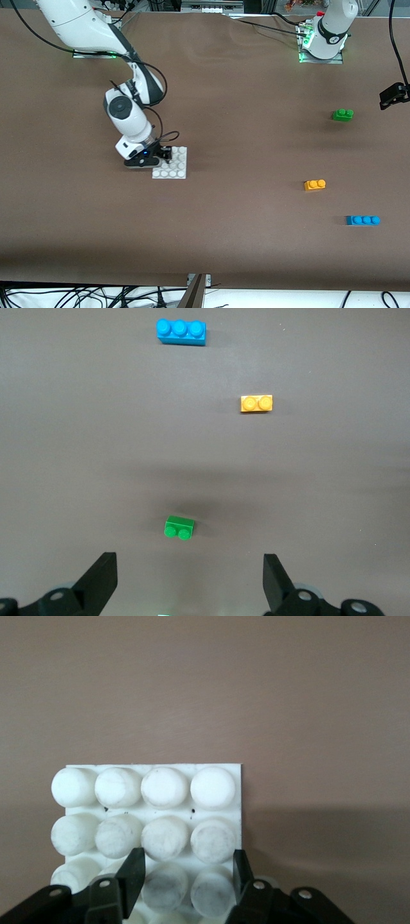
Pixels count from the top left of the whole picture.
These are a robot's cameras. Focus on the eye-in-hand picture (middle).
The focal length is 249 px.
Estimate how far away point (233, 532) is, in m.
0.598
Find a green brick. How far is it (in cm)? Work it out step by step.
Location: (179, 528)
Opposite edges: (164, 525), (192, 530)
Size in pixels = √((192 − 164)² + (530 − 525)²) = 28 px
True size ≈ 6.5 cm
Distance from the camera = focal length × true size ÷ size in pixels = 249 × 6.5 ÷ 28 = 57.8 cm
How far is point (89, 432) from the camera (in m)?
0.562
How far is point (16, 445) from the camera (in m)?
0.575
